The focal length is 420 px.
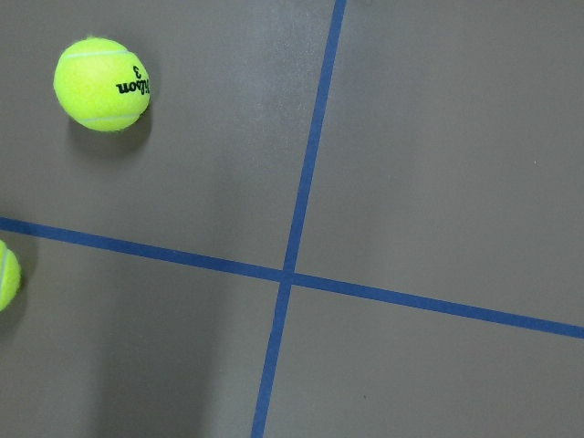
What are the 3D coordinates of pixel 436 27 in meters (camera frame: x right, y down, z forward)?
(0.135, -0.177, 0.393)

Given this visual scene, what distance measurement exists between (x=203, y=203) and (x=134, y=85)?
0.106 metres

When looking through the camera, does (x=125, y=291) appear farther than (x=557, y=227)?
No

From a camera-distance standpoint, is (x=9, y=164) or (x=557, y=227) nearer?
(x=9, y=164)

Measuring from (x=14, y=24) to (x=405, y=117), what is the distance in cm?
35.4

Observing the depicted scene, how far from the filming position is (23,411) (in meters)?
0.328

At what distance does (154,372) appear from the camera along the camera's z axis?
34.0 centimetres

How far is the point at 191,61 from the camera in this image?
37.1 cm

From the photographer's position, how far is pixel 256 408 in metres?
0.342

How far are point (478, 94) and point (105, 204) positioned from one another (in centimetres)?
34.6

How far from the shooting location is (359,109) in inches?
14.89

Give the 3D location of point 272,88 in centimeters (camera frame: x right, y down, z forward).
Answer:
(-1.8, -11.5, 37.4)

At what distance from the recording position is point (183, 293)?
349 mm

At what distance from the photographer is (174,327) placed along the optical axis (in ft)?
1.132

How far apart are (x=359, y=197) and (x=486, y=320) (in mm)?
154

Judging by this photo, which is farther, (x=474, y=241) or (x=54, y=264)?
(x=474, y=241)

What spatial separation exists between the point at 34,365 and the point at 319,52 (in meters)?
0.356

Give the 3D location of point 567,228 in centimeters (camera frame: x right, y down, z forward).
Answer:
(24.9, 1.0, 38.0)

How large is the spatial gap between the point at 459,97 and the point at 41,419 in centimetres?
44.6

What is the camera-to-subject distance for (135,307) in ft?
1.130

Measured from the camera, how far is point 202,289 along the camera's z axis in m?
0.350
